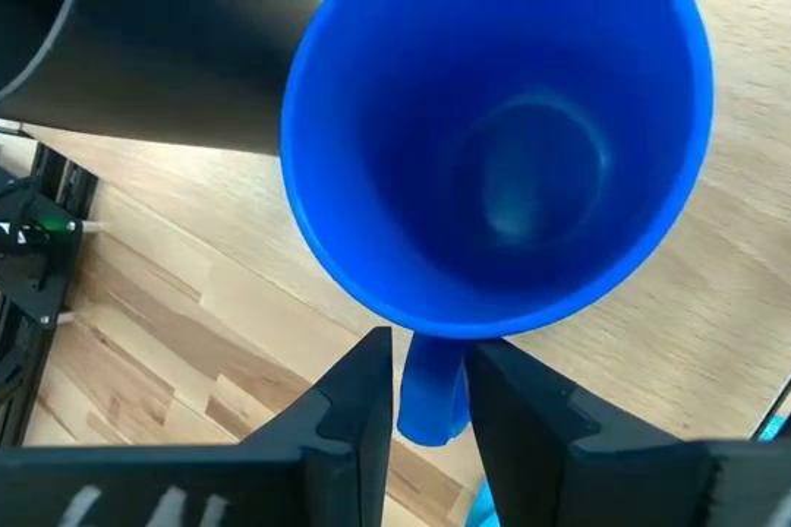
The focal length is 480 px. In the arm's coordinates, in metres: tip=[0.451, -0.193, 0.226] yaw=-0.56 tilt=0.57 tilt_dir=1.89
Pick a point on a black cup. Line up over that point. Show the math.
Black cup: pixel (131, 73)
Where the gripper would land: (432, 345)
Gap right in the picture: about -0.056 m
Gap up in the picture: about 0.058 m
Picture right, in the arm's axes = (cos(yaw), sin(yaw)) = (cos(-0.56), sin(-0.56)) = (0.847, -0.531)
Picture up, in the arm's axes = (-sin(yaw), cos(yaw)) = (0.531, 0.847)
Move = gap right * picture right + gap up * picture up = -0.056 * (0.847, -0.531) + 0.058 * (0.531, 0.847) = (-0.017, 0.079) m
Target = tip + move = (0.451, -0.193) + (-0.017, 0.079) = (0.434, -0.114) m
Distance to move = sqrt((-0.017)^2 + 0.079^2) = 0.081 m
Already lined up (within 0.02 m)? 0.081 >= 0.02, so no
